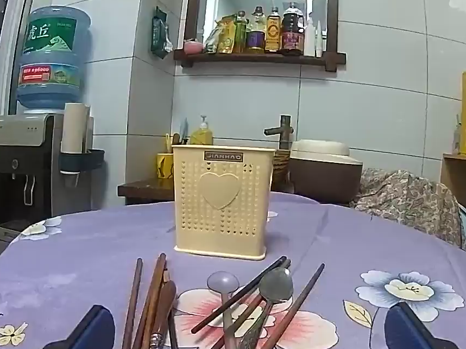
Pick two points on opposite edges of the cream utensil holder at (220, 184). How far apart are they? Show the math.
Actual span ≈ 13.1 cm
Edges: (175, 199), (267, 204)
Span in pixels = √((267 − 175)² + (204 − 199)²) = 92 px
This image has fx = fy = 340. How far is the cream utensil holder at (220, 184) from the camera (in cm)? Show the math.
Depth = focal length × actual span / span in pixels = 340 × 13.1 / 92 = 48.4 cm
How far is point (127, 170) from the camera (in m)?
1.192
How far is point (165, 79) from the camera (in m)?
1.403
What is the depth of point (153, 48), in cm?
119.4
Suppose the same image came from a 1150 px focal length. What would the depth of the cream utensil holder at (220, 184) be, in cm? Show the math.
Depth = focal length × actual span / span in pixels = 1150 × 13.1 / 92 = 163.8 cm
